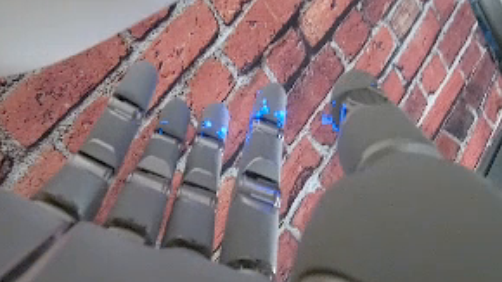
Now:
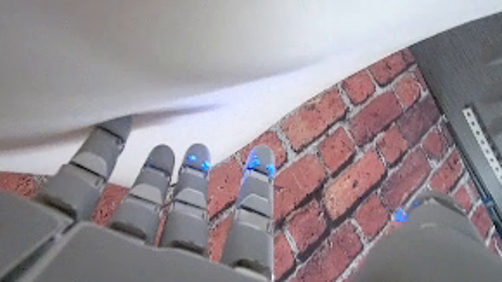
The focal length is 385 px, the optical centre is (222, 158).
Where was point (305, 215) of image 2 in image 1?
[283, 47]
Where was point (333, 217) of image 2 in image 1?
[312, 43]
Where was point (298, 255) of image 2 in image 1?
[280, 87]
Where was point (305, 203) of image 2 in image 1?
[282, 34]
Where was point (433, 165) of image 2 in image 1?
out of view
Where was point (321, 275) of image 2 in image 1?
[303, 104]
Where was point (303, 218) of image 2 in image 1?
[281, 51]
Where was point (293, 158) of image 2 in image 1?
out of view
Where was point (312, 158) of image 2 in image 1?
out of view
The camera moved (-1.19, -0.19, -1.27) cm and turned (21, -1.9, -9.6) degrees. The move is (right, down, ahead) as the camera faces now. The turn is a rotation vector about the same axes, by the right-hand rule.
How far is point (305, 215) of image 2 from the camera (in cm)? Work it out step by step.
In image 1: (283, 47)
Lens distortion: small, but non-square pixels can throw off triangulation
Depth by eye ≈ 66.1 cm
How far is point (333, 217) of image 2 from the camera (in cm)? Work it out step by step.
In image 1: (312, 43)
Lens distortion: small, but non-square pixels can throw off triangulation
Depth by eye ≈ 69.1 cm
